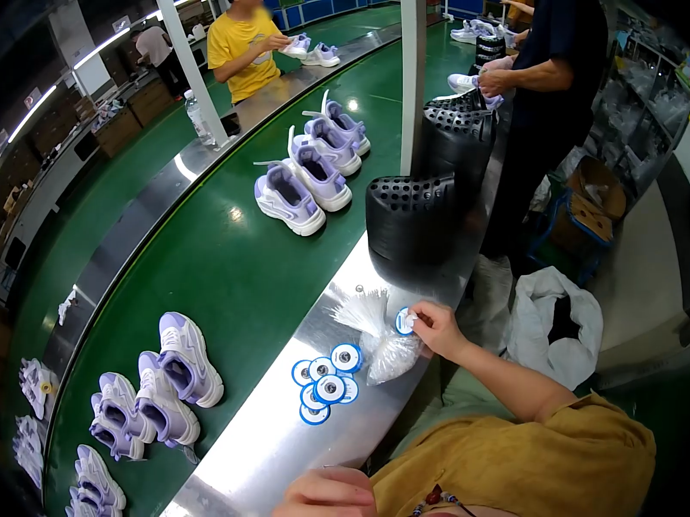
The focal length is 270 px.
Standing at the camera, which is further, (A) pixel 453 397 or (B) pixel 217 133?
(B) pixel 217 133

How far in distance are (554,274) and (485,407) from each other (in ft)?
2.746

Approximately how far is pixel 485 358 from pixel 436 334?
94mm

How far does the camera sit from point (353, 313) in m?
0.462

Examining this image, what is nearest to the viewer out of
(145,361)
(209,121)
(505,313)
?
(145,361)

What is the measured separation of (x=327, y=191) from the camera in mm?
569

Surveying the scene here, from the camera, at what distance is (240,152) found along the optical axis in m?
0.776

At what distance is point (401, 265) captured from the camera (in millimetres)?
502

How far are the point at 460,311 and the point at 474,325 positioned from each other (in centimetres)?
8.5

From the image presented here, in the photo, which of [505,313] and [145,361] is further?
[505,313]

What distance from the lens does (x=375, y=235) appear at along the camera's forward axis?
49.0cm

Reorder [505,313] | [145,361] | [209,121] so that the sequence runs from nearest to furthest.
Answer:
[145,361], [209,121], [505,313]

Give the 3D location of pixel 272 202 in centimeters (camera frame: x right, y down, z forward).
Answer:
(-16.5, -12.8, 57.9)

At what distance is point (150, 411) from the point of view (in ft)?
1.157

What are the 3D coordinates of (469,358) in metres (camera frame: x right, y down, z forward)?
(0.198, 0.161, 0.368)

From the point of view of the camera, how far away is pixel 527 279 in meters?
0.952

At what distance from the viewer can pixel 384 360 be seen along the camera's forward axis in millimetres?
405

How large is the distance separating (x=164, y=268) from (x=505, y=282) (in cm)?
120.4

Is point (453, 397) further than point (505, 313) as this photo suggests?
No

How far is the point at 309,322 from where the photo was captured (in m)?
0.476

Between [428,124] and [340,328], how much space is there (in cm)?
40.3

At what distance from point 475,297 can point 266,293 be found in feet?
2.623

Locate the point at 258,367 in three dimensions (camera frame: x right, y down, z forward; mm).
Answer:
(-160, 204, 446)
